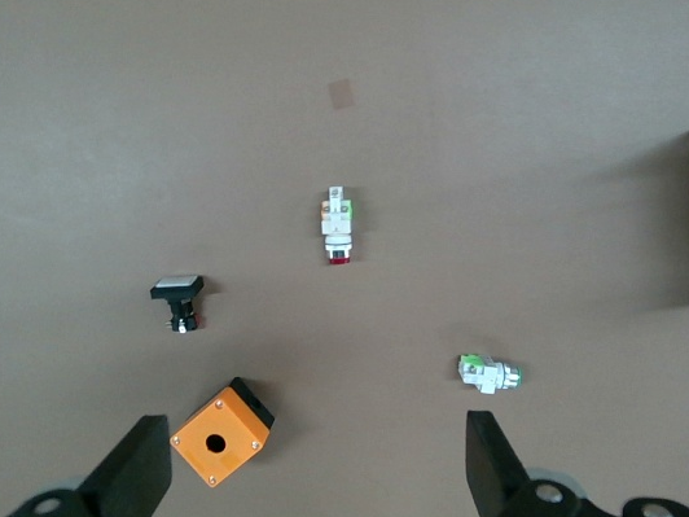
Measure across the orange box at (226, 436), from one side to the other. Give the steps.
Actual size ≈ 7.4 cm
Opposite edges: (202, 408), (248, 461)
Size in pixels = sqrt((248 - 202)^2 + (461 - 408)^2) = 70 px
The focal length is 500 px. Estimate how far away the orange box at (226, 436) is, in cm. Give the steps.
Depth = focal length * actual size / size in pixels = 500 * 7.4 / 70 = 52.9 cm
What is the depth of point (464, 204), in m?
0.548
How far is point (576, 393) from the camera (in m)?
0.561
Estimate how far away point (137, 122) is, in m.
0.561
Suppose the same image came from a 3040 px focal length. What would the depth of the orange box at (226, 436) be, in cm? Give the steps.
Depth = focal length * actual size / size in pixels = 3040 * 7.4 / 70 = 321.4 cm
